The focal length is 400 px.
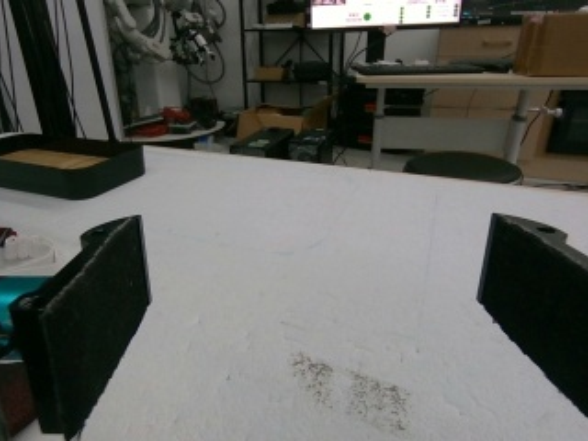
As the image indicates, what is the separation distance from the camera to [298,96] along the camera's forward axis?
124.34 inches

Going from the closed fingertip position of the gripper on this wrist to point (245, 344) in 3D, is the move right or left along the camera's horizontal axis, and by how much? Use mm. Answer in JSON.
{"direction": "left", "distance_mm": 27}

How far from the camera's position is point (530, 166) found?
2258mm

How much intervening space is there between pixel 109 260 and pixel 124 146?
0.390m

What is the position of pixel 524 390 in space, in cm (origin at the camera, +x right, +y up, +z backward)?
(9.7, -7.2, -17.2)

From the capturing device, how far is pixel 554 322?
0.252ft

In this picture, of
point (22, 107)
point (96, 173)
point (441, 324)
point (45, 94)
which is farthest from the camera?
point (22, 107)

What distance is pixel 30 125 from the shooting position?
4.468ft

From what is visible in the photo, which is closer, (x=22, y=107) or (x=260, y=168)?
(x=260, y=168)

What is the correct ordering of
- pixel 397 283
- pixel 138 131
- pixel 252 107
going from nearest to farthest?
pixel 397 283 → pixel 138 131 → pixel 252 107

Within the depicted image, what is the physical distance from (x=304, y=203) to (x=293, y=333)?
16.9 cm

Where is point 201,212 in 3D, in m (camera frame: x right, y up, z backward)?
(-0.079, 0.007, -0.334)

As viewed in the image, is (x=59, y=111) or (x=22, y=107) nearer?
(x=59, y=111)

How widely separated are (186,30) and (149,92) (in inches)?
20.08

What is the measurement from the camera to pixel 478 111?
85.54 inches

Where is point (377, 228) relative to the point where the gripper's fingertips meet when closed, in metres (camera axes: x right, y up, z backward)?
(0.061, 0.002, -0.197)

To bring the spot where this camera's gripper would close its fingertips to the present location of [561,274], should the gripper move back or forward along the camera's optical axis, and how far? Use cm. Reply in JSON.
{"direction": "back", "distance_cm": 3.8}

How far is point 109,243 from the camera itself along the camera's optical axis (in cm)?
8.2

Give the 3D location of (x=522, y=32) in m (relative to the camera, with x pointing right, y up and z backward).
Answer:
(0.743, 0.614, -1.333)

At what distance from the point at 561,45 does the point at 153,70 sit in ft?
7.931

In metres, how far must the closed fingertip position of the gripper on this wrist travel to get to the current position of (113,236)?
0.051

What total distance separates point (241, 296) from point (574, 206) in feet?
0.978

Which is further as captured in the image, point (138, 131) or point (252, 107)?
point (252, 107)

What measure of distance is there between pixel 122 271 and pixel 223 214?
0.805ft

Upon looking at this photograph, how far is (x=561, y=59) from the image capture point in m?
1.258

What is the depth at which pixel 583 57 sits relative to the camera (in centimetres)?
125.0

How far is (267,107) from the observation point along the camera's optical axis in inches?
115.47
